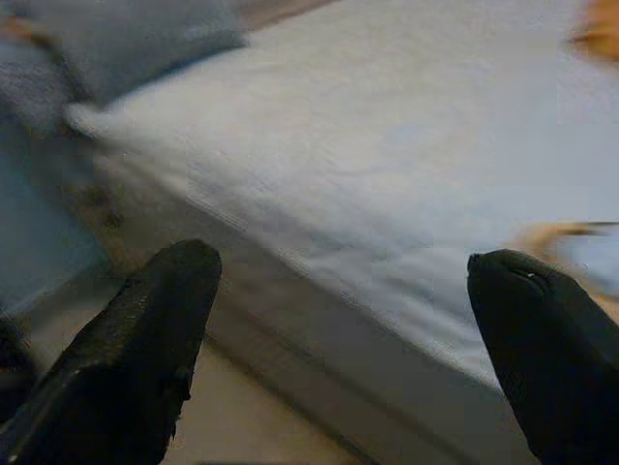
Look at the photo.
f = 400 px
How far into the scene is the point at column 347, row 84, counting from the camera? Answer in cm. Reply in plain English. Roughly 70.3 cm.
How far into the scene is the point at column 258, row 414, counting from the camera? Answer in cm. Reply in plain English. Roughly 86.7 cm.
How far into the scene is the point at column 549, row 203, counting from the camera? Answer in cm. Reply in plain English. Roughly 39.9 cm.
